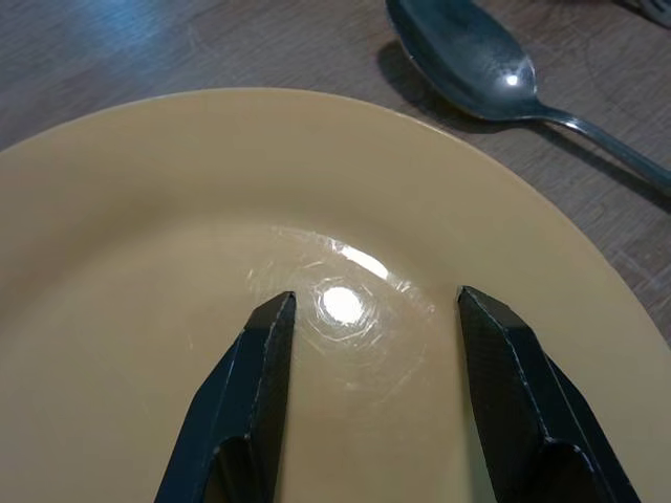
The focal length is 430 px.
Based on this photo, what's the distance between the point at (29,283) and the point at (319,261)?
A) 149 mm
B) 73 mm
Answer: B
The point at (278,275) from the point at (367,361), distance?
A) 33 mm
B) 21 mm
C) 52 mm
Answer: A
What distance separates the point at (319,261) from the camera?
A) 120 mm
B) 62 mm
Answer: A
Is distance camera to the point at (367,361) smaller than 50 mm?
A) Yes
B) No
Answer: B
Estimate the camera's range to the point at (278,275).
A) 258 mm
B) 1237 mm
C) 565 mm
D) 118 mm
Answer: D
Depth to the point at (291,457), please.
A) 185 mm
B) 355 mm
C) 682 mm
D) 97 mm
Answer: D
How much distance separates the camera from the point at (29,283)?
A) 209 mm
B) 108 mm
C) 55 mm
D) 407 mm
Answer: B
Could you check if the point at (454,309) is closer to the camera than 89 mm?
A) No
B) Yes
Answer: A
